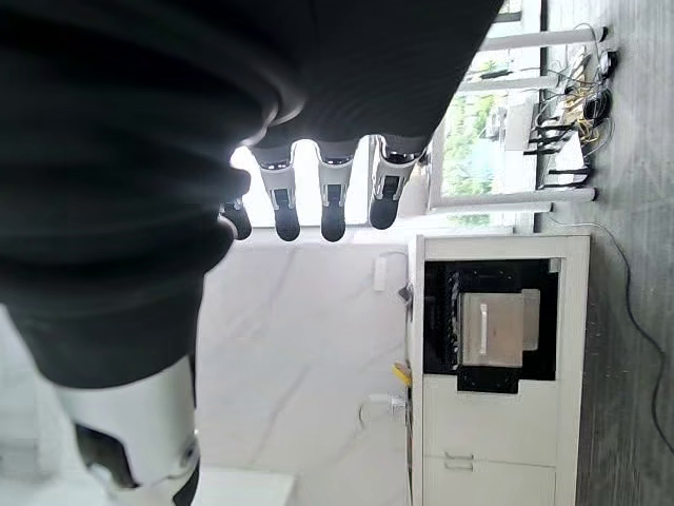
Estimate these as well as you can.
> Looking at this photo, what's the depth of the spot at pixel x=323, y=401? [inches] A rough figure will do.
59 inches
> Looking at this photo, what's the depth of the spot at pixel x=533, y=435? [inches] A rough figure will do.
41 inches
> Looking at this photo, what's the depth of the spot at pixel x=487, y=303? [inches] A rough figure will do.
41 inches
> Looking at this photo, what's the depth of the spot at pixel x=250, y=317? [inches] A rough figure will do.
61 inches
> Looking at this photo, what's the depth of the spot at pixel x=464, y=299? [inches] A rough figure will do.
41 inches
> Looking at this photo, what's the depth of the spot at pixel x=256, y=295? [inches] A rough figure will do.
61 inches
